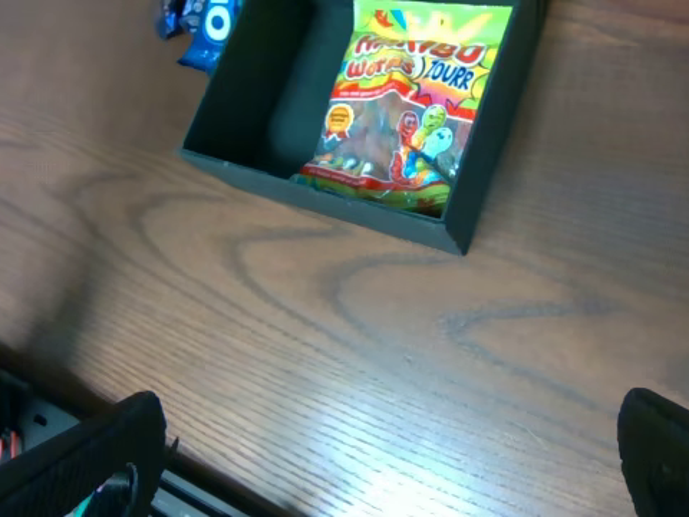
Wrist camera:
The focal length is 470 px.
What's the camera depth reading for the surface at x=352, y=221?
a) 73.3 centimeters
b) 34.8 centimeters
c) 154.4 centimeters
-> b) 34.8 centimeters
What's the camera depth reading for the surface at x=520, y=63?
a) 15.4 centimeters
b) 30.3 centimeters
-> b) 30.3 centimeters
What's the camera depth reading for the surface at x=333, y=157?
a) 35.0 centimeters
b) 10.4 centimeters
c) 19.1 centimeters
-> a) 35.0 centimeters
What's the camera depth reading for the surface at x=642, y=152?
a) 29.0 centimeters
b) 63.0 centimeters
-> a) 29.0 centimeters
